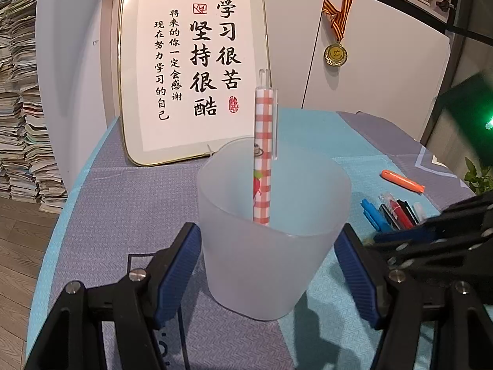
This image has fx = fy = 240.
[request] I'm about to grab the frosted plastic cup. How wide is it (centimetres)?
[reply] 5.9
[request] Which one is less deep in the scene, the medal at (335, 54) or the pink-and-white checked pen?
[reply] pink-and-white checked pen
